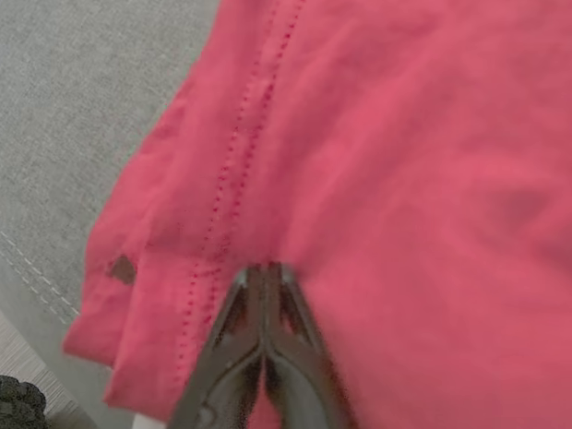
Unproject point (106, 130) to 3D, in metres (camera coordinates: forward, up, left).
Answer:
(0.160, 0.030, 0.064)

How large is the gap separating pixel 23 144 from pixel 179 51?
0.243 ft

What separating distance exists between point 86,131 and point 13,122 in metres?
0.04

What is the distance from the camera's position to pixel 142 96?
159 mm

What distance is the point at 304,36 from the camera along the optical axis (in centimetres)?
11.9

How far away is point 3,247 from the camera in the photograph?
0.17 meters

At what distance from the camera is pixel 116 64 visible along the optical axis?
6.71 inches

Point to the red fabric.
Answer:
(495, 100)

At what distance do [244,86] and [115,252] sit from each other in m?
0.05

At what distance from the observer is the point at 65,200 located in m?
0.16

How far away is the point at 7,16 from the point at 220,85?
163 millimetres

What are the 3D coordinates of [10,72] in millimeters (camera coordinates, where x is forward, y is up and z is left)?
(194, 62, 121)

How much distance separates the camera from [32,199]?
16.4 centimetres

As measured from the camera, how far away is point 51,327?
0.15m

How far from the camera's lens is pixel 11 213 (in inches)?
6.57
